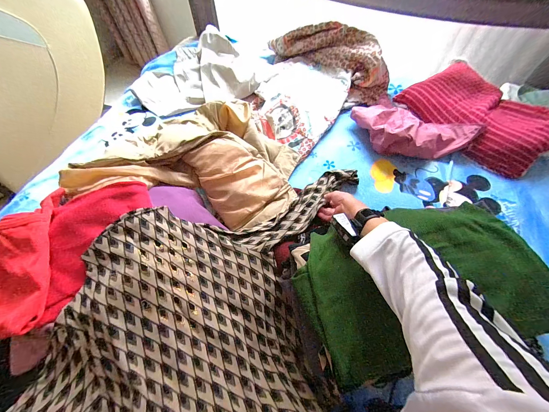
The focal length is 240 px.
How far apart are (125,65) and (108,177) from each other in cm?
166.5

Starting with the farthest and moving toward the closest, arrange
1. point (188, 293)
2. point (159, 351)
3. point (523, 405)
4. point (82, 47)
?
point (82, 47)
point (188, 293)
point (159, 351)
point (523, 405)

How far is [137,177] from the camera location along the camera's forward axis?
0.587 metres

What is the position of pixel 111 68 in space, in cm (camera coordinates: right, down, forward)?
(-117.0, -98.4, 172.4)

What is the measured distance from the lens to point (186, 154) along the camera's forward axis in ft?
2.098

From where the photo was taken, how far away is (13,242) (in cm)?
48.0

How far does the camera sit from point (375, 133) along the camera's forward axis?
762 mm

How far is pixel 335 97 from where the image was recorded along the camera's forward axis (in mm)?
857

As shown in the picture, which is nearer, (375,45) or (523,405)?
(523,405)

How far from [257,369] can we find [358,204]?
401mm

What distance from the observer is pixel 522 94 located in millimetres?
848

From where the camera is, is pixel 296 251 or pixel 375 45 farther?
pixel 375 45

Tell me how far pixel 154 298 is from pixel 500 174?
1003 millimetres

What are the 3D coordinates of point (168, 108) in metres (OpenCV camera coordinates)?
(-0.397, -0.367, 0.905)

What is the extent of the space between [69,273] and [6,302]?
10.3 centimetres

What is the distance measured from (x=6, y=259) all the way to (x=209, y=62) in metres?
0.827

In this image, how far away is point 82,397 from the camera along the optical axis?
0.425 metres

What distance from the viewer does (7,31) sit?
86.8cm

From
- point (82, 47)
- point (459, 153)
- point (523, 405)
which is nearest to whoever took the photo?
point (523, 405)

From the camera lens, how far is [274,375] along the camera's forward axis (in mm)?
479

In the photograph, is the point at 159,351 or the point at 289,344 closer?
the point at 159,351

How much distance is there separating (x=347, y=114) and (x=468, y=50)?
0.703 m

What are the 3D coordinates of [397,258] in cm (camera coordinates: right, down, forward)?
(18.8, 8.1, 36.7)
